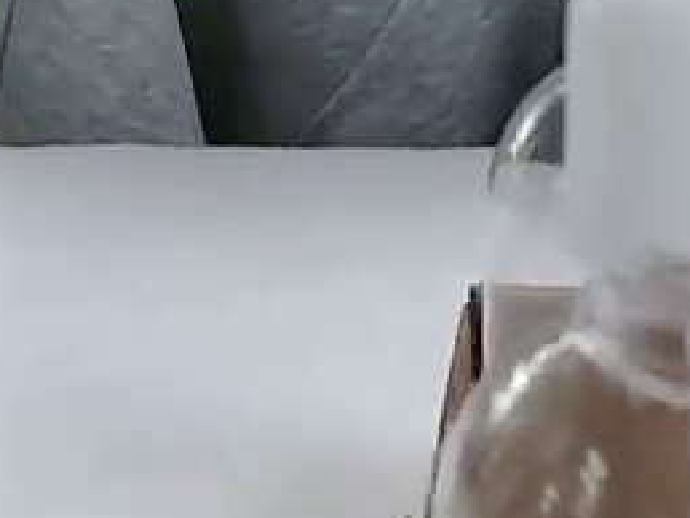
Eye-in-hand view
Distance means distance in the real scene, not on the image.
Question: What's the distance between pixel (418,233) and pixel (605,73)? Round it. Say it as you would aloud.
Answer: nine inches

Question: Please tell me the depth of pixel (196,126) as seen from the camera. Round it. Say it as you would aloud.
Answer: fifteen inches

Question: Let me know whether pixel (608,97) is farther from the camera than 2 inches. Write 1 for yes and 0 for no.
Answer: 1

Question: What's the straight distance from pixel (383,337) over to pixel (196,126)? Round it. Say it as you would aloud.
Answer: five inches

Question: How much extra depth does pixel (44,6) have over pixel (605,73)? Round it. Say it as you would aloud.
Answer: eleven inches

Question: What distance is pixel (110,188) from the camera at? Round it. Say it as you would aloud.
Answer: fourteen inches

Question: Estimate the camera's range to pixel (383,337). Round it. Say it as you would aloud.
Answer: eleven inches

